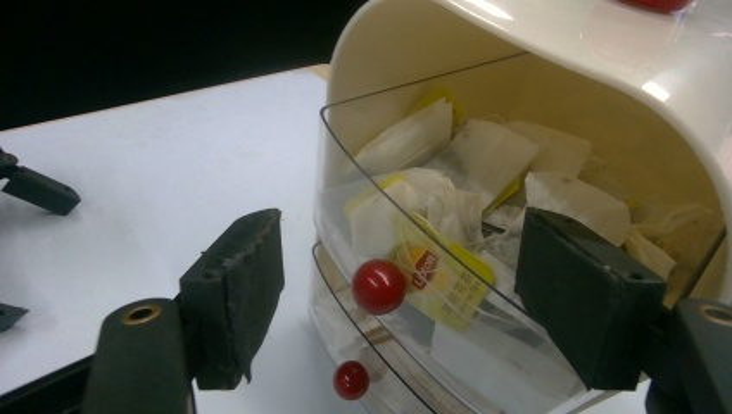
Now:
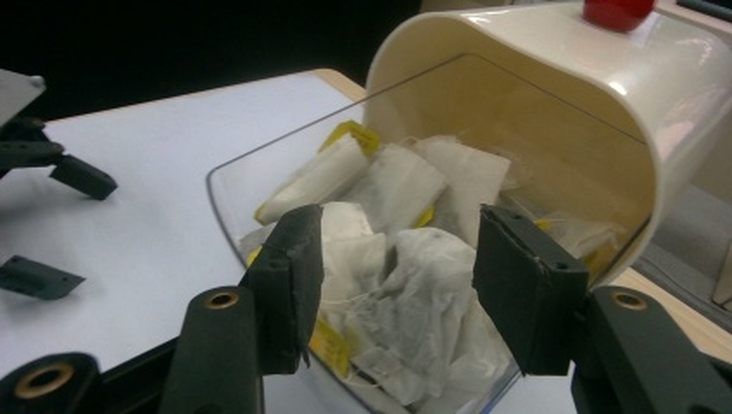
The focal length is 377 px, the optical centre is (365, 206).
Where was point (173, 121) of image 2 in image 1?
[154, 124]
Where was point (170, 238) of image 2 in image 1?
[136, 258]
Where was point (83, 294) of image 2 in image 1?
[30, 325]
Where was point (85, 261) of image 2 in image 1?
[36, 286]
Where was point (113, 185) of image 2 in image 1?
[75, 198]
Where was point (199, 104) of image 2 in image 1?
[184, 105]
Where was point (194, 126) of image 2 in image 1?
[176, 130]
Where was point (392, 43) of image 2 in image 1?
[350, 35]
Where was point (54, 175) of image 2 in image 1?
[7, 189]
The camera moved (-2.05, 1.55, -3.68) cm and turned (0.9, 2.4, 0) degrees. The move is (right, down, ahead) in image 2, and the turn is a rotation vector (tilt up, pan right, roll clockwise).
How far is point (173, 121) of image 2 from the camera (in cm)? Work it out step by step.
In image 1: (154, 124)
Lens distortion: small
Corrected for the turn = (154, 124) rotated by (-0.9, -2.4, 0) degrees = (134, 128)
Disparity in x = 134 - 173 = -39 px
Pixels from centre = 134 - 365 = -231 px
Depth = (focal length · move right - pixels from centre · move ahead) / disparity = (377 · (-2.05) - (-231) · (-3.68)) / (-39) = (-772.85 - 850.08) / (-39) = -1622.93 / (-39) = 41.6 cm
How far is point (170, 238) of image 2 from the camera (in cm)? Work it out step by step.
In image 1: (136, 258)
Lens distortion: small
Corrected for the turn = (136, 258) rotated by (-0.9, -2.4, 0) degrees = (113, 266)
Disparity in x = 113 - 170 = -57 px
Pixels from centre = 113 - 365 = -252 px
Depth = (focal length · move right - pixels from centre · move ahead) / disparity = (377 · (-2.05) - (-252) · (-3.68)) / (-57) = (-772.85 - 927.36) / (-57) = -1700.21 / (-57) = 29.8 cm
